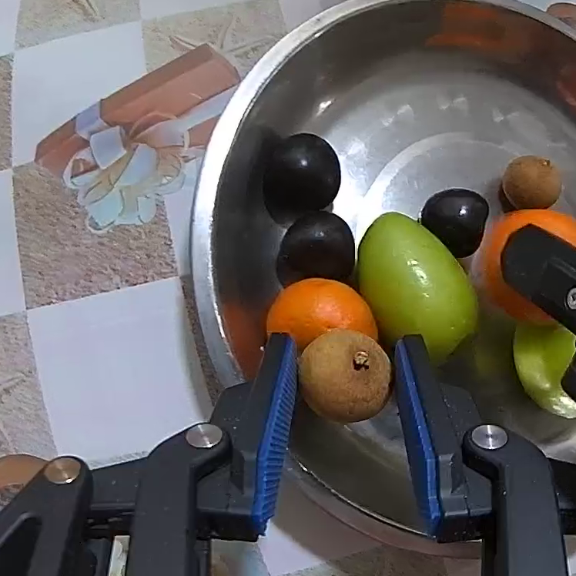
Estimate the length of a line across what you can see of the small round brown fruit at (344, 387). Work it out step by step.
Actual size ~ 2.4 cm
Edge pixels: (344, 329), (344, 423)
Apparent size = 423 - 329 = 94 px
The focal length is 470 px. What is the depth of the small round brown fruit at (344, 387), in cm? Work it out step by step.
Distance = focal length * actual size / apparent size = 470 * 2.4 / 94 = 12.0 cm
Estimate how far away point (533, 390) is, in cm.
16.0
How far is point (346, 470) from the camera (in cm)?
14.2
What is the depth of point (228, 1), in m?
0.205
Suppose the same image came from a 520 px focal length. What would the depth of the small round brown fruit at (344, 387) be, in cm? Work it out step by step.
Distance = focal length * actual size / apparent size = 520 * 2.4 / 94 = 13.3 cm
